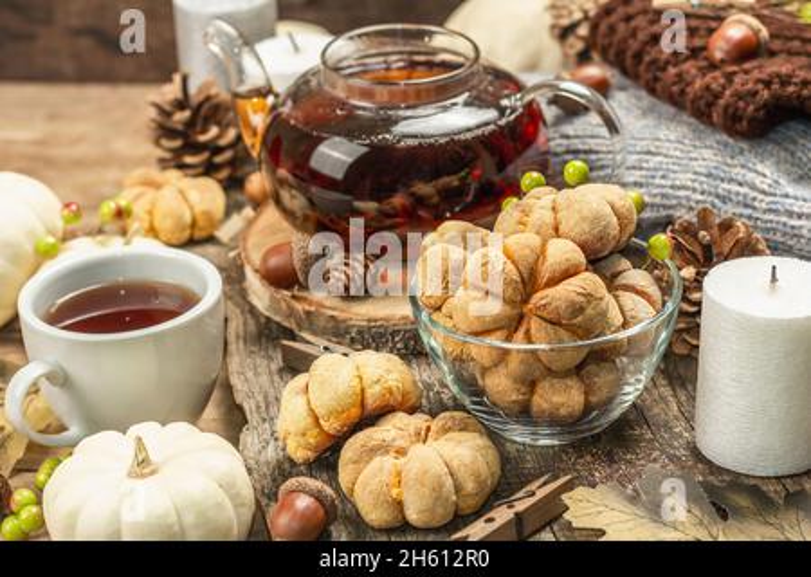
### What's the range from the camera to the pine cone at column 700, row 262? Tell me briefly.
Estimated at 1013 millimeters.

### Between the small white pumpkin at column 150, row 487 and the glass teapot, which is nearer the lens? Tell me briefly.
the small white pumpkin

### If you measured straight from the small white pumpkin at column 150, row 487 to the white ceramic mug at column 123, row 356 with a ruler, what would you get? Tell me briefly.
Around 79 millimeters, point to point.

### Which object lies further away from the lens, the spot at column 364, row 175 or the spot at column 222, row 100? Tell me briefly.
The spot at column 222, row 100 is further away.

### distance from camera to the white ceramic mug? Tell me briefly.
Looks like 936 millimeters.

